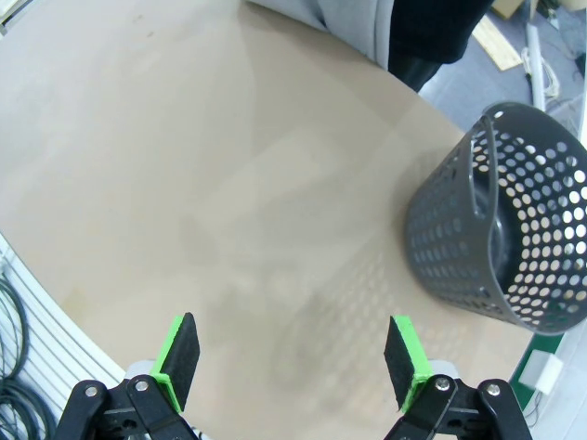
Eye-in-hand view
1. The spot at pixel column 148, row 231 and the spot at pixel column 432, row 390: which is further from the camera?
spot at pixel column 148, row 231
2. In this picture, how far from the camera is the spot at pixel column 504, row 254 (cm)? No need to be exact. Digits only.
43
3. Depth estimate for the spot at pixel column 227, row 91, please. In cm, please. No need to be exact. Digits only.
46
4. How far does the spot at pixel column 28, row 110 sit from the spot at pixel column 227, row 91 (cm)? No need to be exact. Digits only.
36
